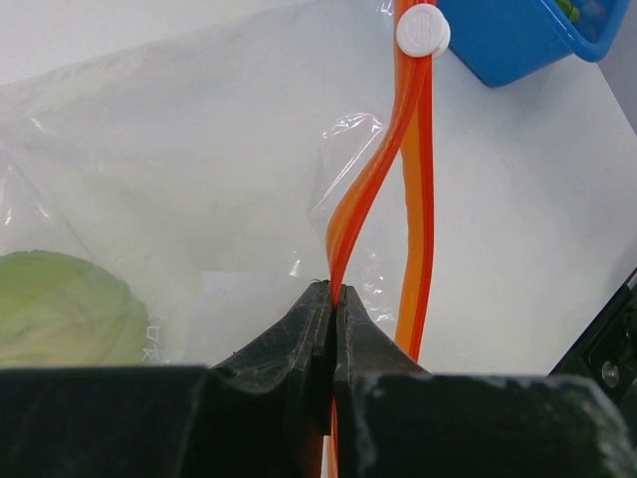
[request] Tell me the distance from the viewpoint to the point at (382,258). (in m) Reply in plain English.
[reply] In camera coordinates, the point at (382,258) has a depth of 0.394 m.
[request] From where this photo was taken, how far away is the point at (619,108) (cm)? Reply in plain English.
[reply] The point at (619,108) appears at a camera distance of 62.7 cm.
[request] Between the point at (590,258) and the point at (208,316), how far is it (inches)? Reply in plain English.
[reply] In the real scene, the point at (208,316) and the point at (590,258) are separated by 18.3 in, point to point.
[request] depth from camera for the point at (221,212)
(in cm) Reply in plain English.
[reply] From the lens, the point at (221,212) is about 34.6 cm away.
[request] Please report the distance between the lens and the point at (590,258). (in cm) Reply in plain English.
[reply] From where the picture was taken, the point at (590,258) is about 51.4 cm away.
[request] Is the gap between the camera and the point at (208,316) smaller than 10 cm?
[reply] no
